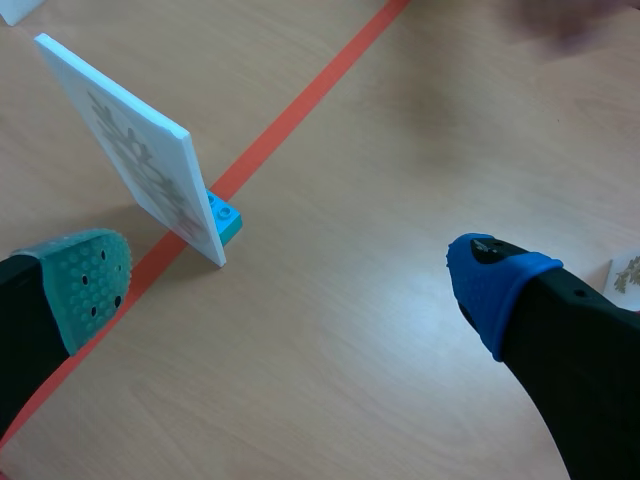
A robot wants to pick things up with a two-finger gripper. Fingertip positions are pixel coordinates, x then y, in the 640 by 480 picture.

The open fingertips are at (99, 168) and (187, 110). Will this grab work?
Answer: Yes

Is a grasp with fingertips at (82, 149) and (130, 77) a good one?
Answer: Yes

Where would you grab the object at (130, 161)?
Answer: [[92, 165], [172, 100]]

